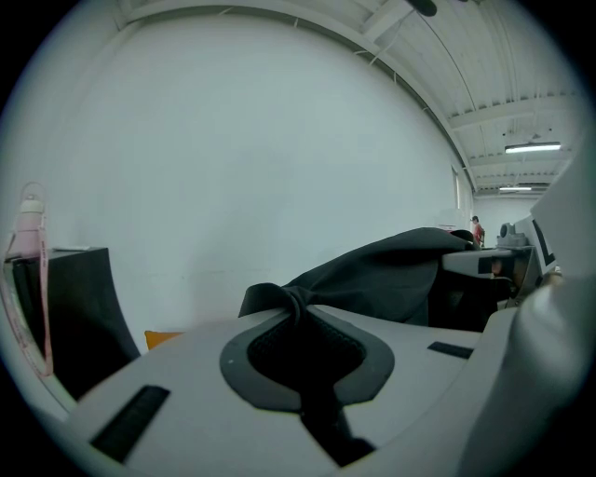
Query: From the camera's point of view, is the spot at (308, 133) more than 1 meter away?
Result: Nope
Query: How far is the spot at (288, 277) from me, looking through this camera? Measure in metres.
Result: 0.541 meters
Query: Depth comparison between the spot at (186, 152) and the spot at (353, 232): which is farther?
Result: The spot at (353, 232)
